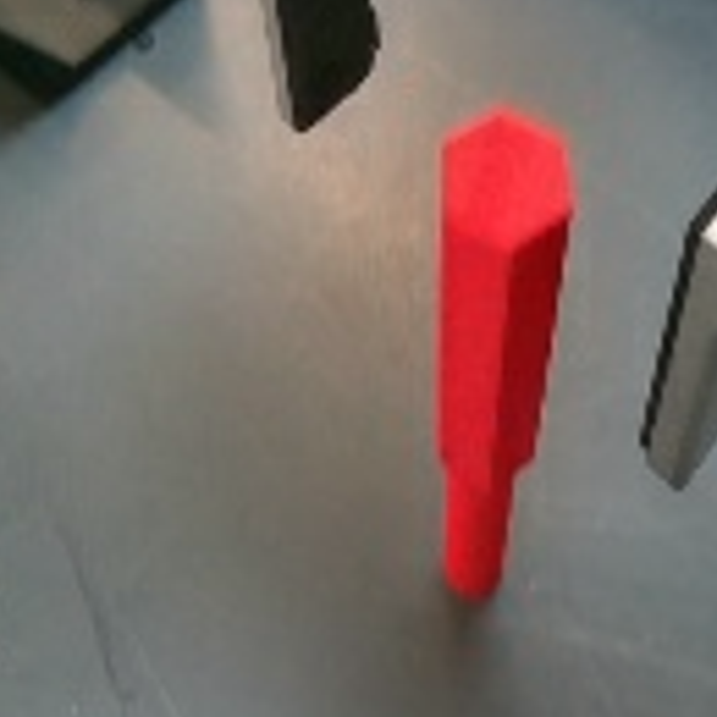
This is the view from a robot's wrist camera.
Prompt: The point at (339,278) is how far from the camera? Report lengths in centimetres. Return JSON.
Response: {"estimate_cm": 25.7}

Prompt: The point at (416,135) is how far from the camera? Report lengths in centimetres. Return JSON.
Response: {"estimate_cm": 28.2}

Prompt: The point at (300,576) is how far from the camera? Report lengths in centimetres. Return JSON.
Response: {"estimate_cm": 21.4}

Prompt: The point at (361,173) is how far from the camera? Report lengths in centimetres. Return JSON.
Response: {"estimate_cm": 27.6}

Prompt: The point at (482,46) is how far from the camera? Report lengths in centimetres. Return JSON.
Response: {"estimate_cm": 30.1}

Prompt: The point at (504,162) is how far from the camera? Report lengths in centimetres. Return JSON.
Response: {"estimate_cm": 13.4}

